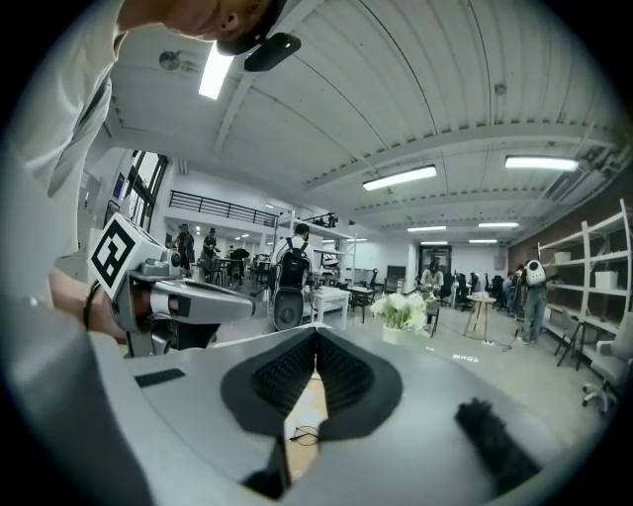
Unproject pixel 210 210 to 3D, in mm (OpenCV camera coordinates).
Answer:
(-4108, -1629, 4691)

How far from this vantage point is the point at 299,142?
6.306ft

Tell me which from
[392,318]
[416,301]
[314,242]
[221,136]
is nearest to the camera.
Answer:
[416,301]

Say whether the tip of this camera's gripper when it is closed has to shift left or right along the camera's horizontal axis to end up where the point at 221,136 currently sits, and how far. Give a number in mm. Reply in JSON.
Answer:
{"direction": "left", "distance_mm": 1325}

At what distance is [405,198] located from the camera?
3.269 m

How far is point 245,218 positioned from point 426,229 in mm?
6117

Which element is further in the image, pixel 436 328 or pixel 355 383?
pixel 436 328

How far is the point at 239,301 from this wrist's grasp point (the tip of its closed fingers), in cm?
8.2

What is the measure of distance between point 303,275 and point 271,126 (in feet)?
6.619

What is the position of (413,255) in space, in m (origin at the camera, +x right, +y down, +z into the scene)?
(3.472, 0.037, 4.961)

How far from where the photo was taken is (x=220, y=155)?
1925 millimetres

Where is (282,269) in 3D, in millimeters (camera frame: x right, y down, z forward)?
(-393, 155, 1512)

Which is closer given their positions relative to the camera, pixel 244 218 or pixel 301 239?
pixel 301 239

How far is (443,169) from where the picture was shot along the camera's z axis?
192.4 cm

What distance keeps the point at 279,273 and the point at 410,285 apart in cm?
524.3

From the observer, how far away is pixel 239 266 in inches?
153.79

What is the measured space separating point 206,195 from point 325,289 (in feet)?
18.196

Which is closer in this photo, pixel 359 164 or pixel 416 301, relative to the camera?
pixel 416 301

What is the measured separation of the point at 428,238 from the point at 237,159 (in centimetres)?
621.6

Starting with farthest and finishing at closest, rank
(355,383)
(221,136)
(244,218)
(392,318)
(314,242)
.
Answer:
(244,218)
(314,242)
(221,136)
(392,318)
(355,383)

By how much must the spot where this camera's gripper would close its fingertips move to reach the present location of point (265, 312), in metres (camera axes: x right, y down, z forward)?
(-1.077, 1.110, 2.634)

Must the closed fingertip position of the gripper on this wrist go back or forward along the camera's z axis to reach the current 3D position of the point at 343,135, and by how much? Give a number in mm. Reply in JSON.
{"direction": "forward", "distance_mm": 1624}

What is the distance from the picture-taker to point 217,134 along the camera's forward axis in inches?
60.20

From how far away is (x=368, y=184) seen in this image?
2.290 meters

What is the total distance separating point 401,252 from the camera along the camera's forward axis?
4.930 metres

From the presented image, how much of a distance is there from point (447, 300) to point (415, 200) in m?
3.573

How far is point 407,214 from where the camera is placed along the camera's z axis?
4.136 meters
